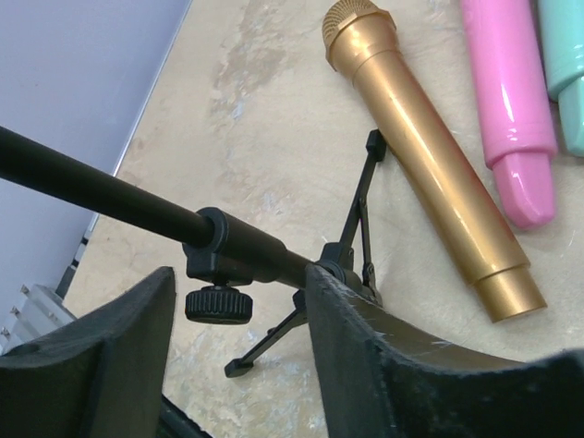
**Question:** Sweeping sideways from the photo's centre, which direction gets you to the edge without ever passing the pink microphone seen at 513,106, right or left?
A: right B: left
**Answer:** B

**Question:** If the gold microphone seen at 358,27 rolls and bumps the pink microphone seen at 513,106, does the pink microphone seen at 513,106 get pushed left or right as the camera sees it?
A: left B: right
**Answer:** B

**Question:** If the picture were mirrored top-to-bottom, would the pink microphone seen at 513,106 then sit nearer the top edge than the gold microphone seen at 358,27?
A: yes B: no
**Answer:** A

